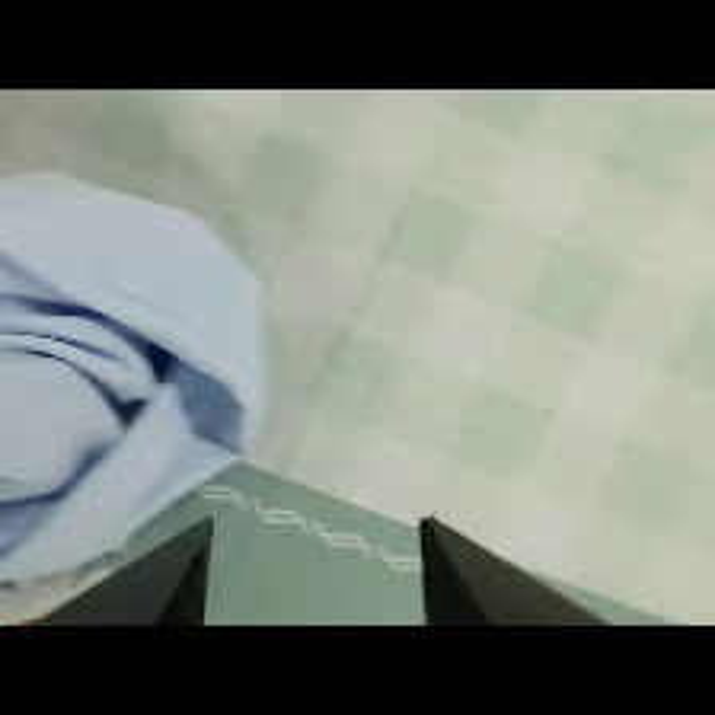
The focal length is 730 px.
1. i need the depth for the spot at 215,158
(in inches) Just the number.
14.4
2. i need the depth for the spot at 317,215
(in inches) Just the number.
14.3
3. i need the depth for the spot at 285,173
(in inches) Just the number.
14.3
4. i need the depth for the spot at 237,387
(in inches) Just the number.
14.7
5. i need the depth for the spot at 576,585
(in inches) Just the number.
14.6
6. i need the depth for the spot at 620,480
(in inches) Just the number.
14.4
